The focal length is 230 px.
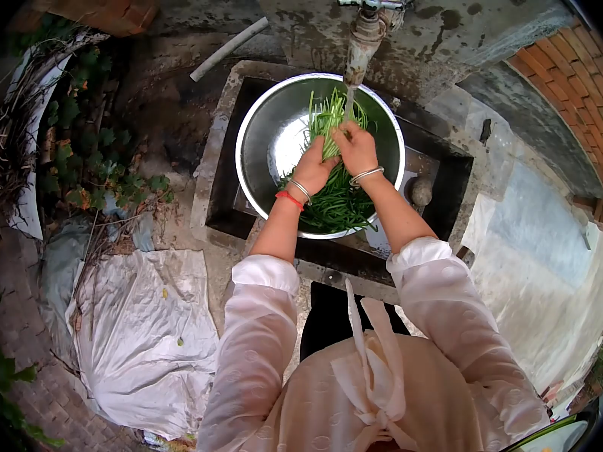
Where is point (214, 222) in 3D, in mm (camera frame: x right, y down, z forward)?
(-263, -12, 669)

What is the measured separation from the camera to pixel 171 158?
4.013 ft

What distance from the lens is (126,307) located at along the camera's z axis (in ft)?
4.031

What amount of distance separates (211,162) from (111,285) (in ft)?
4.898

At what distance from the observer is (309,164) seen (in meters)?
0.390

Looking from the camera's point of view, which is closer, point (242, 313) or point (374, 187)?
point (242, 313)

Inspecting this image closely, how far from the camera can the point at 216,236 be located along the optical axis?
0.647 metres

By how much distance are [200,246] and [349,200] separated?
109.6 cm

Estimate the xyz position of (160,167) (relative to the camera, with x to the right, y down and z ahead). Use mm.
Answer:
(-844, -352, 1177)

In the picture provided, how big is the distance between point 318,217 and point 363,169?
159mm

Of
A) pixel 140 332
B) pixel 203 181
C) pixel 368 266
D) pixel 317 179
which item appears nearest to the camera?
pixel 317 179

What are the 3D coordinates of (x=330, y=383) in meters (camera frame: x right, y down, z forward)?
(0.037, 0.195, 0.238)

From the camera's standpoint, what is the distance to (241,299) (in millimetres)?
326

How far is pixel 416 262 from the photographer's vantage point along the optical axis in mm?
308

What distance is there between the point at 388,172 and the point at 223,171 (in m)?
0.450

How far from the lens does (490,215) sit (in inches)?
35.24

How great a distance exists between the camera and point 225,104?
1.812 feet

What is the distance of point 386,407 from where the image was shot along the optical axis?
0.160 metres

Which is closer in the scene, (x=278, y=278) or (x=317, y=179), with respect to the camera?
(x=278, y=278)

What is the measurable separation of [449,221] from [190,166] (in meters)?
1.281

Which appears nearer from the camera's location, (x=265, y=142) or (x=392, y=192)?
(x=392, y=192)

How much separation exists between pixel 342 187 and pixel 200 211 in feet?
1.332

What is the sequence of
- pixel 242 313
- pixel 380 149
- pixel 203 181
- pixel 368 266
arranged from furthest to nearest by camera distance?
pixel 368 266, pixel 203 181, pixel 380 149, pixel 242 313
